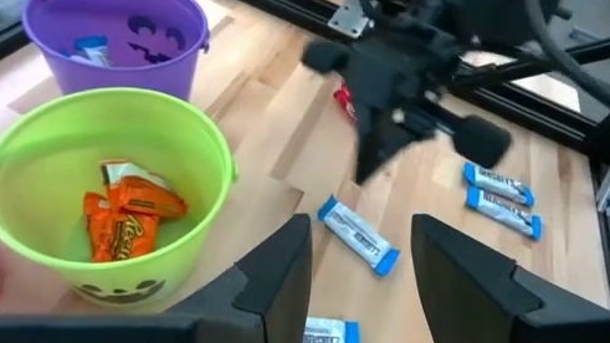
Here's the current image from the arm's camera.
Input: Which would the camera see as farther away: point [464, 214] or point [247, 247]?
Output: Point [464, 214] is deeper.
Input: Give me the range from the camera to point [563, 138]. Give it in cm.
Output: I'd estimate 59.0 cm.
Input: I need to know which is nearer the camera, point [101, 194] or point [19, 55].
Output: Going with point [101, 194].
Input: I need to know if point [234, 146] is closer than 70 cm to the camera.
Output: yes
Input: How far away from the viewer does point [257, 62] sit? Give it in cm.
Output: Maybe 54.2 cm.
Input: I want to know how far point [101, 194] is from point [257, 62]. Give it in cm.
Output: Straight line: 27.1 cm.
